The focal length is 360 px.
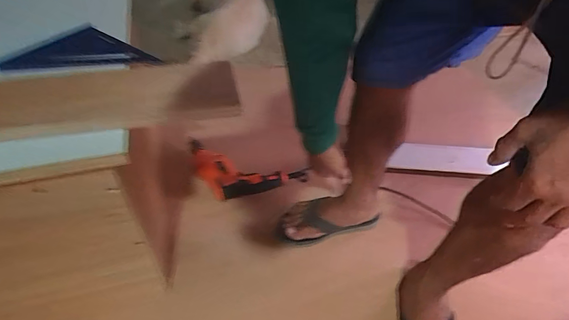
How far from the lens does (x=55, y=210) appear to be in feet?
1.850

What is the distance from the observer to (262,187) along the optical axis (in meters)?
0.967

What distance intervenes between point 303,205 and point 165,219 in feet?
1.137

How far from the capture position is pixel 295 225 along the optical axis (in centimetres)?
84.5

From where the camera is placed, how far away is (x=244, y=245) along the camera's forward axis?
34.34 inches

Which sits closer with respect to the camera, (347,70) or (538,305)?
(347,70)

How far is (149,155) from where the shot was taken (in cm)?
91.8

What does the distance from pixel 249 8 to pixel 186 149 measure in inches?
30.49

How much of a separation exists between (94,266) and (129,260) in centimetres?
6.2

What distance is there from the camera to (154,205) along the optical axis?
0.864m

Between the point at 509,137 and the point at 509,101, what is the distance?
40.22 inches

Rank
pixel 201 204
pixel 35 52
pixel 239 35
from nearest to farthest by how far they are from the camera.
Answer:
pixel 35 52 < pixel 201 204 < pixel 239 35

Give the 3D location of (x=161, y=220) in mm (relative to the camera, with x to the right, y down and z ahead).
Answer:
(-299, 148, 886)

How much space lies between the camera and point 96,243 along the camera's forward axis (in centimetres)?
64.6

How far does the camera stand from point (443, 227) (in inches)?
34.11

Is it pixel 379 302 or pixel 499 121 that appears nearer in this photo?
pixel 379 302

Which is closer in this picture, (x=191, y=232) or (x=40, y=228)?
(x=40, y=228)

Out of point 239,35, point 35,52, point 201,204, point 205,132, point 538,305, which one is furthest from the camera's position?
point 239,35

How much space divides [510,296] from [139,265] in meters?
0.770

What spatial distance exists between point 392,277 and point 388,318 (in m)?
0.100

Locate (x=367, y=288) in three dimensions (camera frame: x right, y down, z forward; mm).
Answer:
(180, 278, 776)

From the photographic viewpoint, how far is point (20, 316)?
2.243ft

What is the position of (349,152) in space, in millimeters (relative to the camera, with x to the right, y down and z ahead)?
(134, -16, 750)
